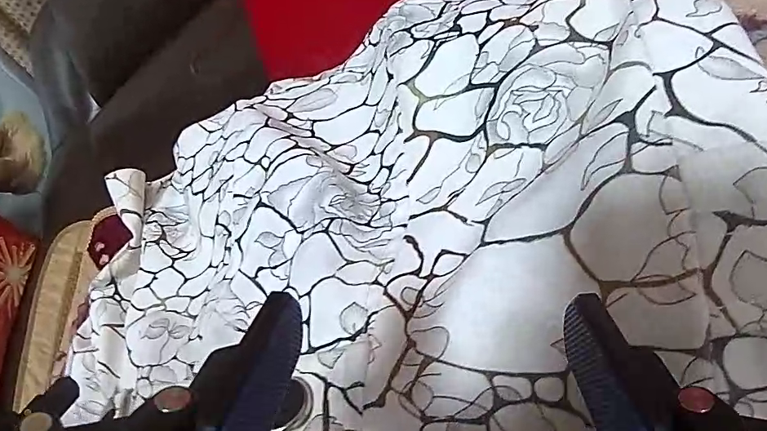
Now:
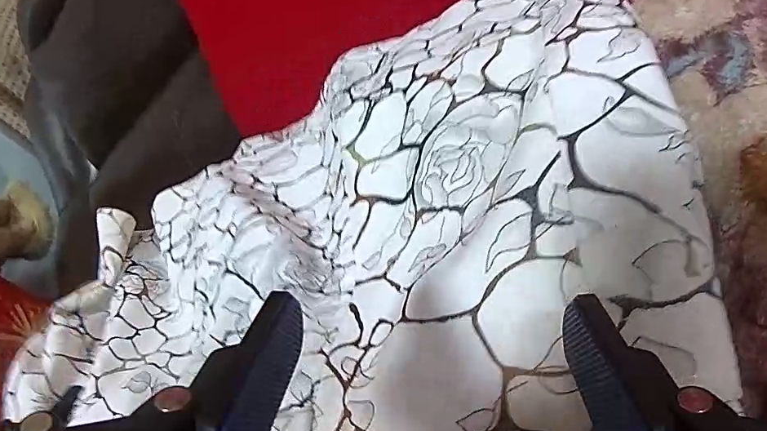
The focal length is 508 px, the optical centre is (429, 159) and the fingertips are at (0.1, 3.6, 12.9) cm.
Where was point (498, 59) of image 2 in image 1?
[582, 12]
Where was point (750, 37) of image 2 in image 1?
out of view
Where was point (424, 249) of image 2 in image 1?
[497, 183]
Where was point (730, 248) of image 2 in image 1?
out of view
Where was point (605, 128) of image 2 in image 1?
[697, 71]
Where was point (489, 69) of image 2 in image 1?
[573, 19]
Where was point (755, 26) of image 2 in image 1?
out of view
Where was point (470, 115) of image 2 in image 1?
[555, 59]
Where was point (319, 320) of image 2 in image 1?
[371, 251]
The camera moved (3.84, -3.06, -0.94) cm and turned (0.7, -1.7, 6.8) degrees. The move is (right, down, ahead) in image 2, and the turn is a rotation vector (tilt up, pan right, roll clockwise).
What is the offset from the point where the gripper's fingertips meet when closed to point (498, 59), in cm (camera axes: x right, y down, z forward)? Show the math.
In image 1: (582, 12)
Lens distortion: too large to triangulate
Depth by eye ~ 23.9 cm
Right of the camera = (x - centre x) * depth / focal length = (498 - 429) * 23.9 / 508 = 3.2 cm
Down from the camera = (y - centre y) * depth / focal length = (59 - 159) * 23.9 / 508 = -4.7 cm
Offset = (right, down, depth) - fingertips = (3.2, -4.7, 23.9) - (0.1, 3.6, 12.9) = (3.1, -8.3, 11.0) cm
Between the fingers? no
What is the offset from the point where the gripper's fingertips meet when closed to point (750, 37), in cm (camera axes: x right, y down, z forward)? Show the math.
In image 1: out of view, so can't triangulate
Depth by eye ~ 17.8 cm
Right of the camera ~ 13.5 cm
Down from the camera ~ -5.1 cm
Offset = (right, down, depth) - fingertips = (13.5, -5.1, 17.8) - (0.1, 3.6, 12.9) = (13.4, -8.7, 4.9) cm
Between the fingers? no
